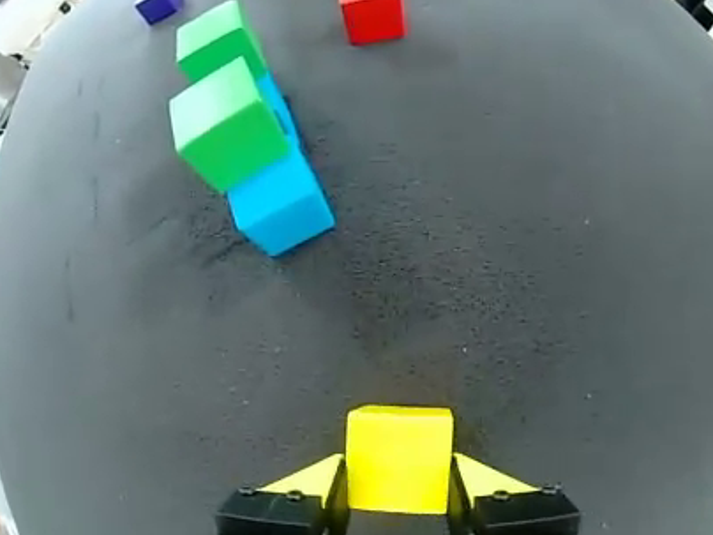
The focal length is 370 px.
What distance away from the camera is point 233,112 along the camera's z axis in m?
0.101

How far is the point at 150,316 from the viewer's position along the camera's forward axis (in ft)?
0.512

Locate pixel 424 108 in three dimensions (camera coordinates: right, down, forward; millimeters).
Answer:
(29, -74, 158)

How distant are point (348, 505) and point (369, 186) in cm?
11.8

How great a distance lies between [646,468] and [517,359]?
7.5 centimetres

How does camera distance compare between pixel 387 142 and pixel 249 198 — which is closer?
pixel 249 198

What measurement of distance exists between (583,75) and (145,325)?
0.828 ft

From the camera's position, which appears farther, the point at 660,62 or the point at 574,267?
the point at 660,62

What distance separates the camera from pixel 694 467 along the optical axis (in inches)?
3.49

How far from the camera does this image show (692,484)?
8.6 centimetres

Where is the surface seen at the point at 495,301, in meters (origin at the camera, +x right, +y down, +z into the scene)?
(0.050, 0.012, 0.128)

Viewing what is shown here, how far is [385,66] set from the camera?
17.1 cm

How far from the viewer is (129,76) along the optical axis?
226 mm

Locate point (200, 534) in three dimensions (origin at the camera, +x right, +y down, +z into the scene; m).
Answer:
(-0.074, 0.114, 0.123)

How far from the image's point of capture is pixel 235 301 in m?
0.149

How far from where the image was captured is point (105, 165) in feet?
0.649

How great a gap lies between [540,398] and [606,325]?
0.039 m

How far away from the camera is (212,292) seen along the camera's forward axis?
15.2cm

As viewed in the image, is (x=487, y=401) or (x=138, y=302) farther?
(x=138, y=302)

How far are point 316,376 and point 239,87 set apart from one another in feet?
0.344

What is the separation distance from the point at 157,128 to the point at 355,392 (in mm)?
191
